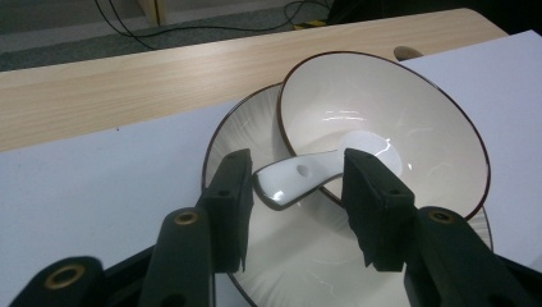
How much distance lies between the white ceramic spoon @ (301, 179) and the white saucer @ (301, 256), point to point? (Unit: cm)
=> 8.6 centimetres
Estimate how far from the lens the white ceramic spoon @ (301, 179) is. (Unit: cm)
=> 9.4 centimetres
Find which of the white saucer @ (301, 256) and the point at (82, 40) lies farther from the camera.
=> the point at (82, 40)
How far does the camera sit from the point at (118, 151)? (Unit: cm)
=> 18.3 centimetres
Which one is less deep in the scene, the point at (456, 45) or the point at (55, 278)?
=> the point at (55, 278)
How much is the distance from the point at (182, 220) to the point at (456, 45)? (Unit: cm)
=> 48.3 centimetres
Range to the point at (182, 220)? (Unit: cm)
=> 6.8 centimetres
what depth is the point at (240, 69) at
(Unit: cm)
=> 28.4 centimetres
